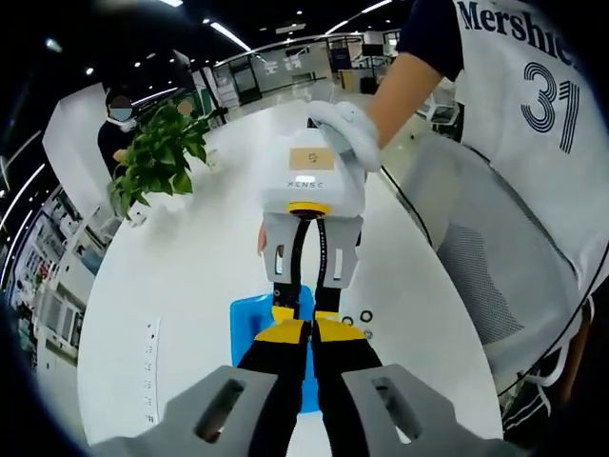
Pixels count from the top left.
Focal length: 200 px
What's the straight distance from the spot at pixel <355, 219> over to the spot at pixel <460, 341>? Answer in millimeters.
about 246 millimetres
Say the depth of the spot at pixel <376, 182>. Answer in millimeters.
about 466 millimetres
What's the spatial distance between the spot at pixel <467, 289> and the spot at pixel <376, 182>? Answer in millimeters.
about 324 millimetres
distance camera the spot at pixel <460, 341>
Answer in millimeters.
about 193 millimetres
What's farther from the viewpoint: the spot at pixel <333, 77> or the spot at pixel <284, 154>?
the spot at pixel <333, 77>
Compared with the spot at pixel <467, 289>, is the spot at pixel <323, 75> closer to the camera? Write 1 for yes and 0 for no.
0
How far away from the viewer does the spot at pixel <355, 219> sit? Answer in millimeters.
about 168 millimetres
